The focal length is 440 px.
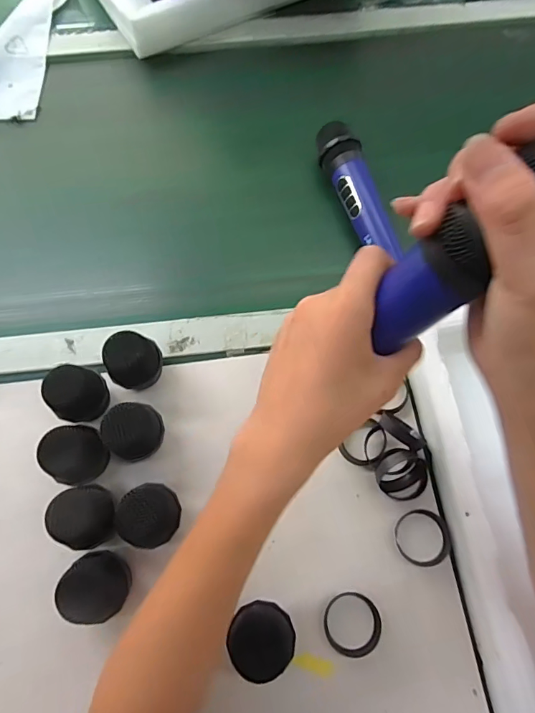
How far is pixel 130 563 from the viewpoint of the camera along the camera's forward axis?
1.211ft

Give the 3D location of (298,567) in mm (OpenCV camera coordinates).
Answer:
(26, 177, 369)

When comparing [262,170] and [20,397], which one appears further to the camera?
[262,170]

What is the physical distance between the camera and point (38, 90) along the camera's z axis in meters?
0.563

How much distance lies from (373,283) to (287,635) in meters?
0.260

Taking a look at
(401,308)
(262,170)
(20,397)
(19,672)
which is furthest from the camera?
(262,170)

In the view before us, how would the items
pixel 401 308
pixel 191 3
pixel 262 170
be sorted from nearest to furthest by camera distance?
1. pixel 401 308
2. pixel 191 3
3. pixel 262 170

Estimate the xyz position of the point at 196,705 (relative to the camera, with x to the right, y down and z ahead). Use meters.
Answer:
(-0.043, 0.214, 0.271)

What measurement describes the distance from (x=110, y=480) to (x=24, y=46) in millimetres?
591

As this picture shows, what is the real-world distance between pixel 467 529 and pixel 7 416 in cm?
40.5

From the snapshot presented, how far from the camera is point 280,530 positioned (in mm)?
378

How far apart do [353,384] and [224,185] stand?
0.654 m

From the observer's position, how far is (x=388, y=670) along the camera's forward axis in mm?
345

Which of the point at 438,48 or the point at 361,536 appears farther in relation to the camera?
the point at 438,48

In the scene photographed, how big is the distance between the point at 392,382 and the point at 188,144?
63.2 cm

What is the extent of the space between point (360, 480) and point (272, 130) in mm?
622

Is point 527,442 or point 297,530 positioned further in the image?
point 297,530

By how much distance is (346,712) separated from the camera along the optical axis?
1.101 feet

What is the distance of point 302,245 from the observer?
0.881 metres

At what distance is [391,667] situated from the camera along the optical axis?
1.133ft

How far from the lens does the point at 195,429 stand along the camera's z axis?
1.317 ft

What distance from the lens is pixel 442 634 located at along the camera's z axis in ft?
1.143

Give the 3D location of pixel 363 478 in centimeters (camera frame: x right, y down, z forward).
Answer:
(8.5, 10.7, 38.9)
